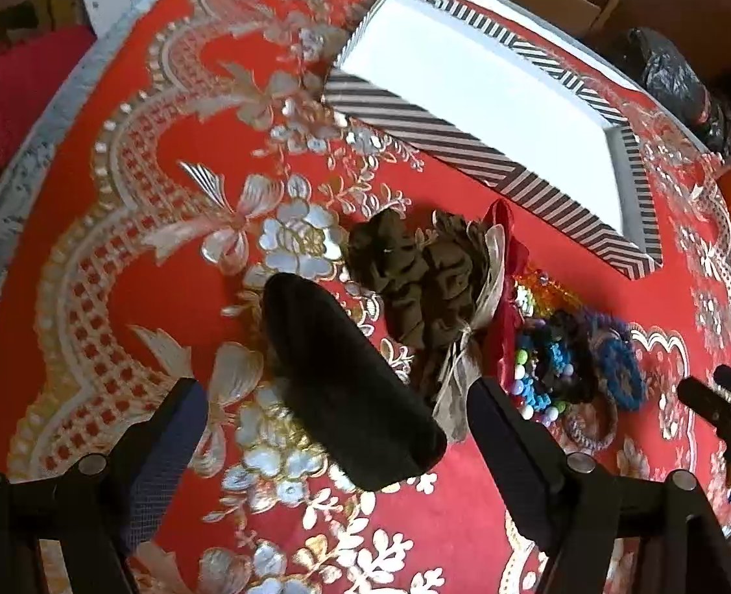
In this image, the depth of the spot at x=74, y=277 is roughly 6 inches.
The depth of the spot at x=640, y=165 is 14 inches.
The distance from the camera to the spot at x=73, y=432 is 6 inches.
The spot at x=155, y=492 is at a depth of 3 inches.
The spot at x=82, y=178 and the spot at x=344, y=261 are 6 inches apart.
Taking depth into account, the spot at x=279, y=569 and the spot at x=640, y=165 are 19 inches apart.
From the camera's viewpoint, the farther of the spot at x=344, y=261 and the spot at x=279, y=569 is the spot at x=344, y=261.
